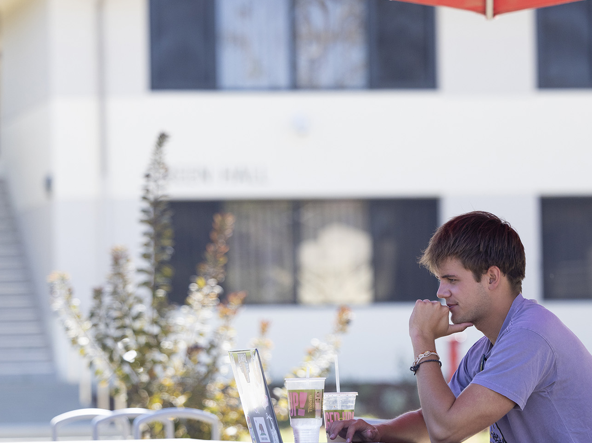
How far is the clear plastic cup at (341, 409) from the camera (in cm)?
719.9
